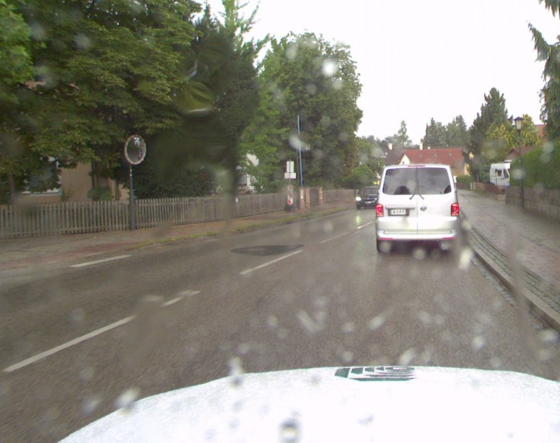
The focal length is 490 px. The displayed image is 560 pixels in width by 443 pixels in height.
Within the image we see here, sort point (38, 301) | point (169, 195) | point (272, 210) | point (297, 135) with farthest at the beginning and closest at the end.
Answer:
point (297, 135) → point (272, 210) → point (169, 195) → point (38, 301)

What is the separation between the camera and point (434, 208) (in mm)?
9750

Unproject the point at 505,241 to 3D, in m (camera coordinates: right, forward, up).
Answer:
(5.27, 10.68, -0.47)

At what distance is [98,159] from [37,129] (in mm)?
1610

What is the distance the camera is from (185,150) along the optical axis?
18470mm

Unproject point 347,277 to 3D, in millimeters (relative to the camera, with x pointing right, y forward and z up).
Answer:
(1169, 8031, -888)

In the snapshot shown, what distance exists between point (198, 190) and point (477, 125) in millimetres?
40638

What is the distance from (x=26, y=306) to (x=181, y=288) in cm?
193

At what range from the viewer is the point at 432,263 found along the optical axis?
9695mm

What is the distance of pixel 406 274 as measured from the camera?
26.1ft

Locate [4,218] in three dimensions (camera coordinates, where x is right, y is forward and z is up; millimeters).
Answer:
(-7781, 15944, 184)

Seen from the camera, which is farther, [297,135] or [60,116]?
[297,135]

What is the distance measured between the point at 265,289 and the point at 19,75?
812cm

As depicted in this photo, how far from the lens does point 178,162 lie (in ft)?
60.6

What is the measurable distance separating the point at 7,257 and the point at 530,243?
11.6 meters

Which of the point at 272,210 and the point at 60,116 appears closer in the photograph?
the point at 60,116

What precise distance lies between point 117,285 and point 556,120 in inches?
777

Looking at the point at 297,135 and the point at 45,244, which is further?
the point at 297,135

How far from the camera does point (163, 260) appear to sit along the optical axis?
10.7 metres

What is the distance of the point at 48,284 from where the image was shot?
870 centimetres

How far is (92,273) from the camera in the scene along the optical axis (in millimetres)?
9641

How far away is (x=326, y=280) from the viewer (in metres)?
7.97

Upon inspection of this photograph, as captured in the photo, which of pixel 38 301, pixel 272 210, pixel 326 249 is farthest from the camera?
pixel 272 210
